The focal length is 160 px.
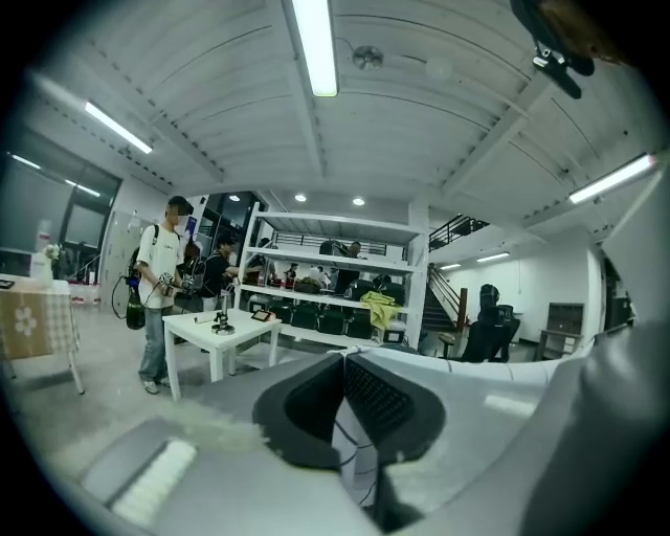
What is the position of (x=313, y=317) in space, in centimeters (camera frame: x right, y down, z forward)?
(-29.0, 48.0, 164.9)

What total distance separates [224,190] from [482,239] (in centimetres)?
601.0

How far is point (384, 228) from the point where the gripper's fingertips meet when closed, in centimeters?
167.6

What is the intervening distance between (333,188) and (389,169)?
0.889 meters

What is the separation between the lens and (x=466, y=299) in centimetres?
365.4

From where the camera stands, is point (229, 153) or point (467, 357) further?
point (229, 153)

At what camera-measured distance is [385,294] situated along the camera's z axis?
1616mm

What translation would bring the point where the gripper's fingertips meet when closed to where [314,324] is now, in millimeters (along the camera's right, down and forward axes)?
(-288, 496, 1535)

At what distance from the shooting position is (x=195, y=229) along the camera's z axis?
135.20 inches

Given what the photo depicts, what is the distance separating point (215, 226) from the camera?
453.3cm

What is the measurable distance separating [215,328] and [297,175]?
2355mm

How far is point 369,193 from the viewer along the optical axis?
225.2cm

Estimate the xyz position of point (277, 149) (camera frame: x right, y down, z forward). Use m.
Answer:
(-0.861, -1.710, 1.758)

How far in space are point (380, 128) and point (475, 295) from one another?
5.564 metres

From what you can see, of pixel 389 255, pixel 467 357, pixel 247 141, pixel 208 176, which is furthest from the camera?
pixel 389 255

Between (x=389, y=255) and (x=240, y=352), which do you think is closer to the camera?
(x=240, y=352)

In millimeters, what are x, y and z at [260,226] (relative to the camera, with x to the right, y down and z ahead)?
(-3826, -2221, 6875)

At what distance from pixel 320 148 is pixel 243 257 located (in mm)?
1630

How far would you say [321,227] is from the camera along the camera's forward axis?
1.882 m

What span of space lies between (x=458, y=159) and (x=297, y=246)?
7.164 metres

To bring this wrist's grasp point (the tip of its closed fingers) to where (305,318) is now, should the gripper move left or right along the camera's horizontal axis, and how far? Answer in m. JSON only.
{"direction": "left", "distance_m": 0.392}

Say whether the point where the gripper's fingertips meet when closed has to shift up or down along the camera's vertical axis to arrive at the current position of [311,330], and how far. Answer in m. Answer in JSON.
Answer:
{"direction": "down", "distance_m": 0.568}

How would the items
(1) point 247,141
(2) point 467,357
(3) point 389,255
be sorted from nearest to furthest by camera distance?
1. (2) point 467,357
2. (1) point 247,141
3. (3) point 389,255

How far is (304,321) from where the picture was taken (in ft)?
5.416

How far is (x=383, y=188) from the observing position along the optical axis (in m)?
2.099

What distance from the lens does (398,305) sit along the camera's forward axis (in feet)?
4.842

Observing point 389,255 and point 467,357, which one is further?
point 389,255
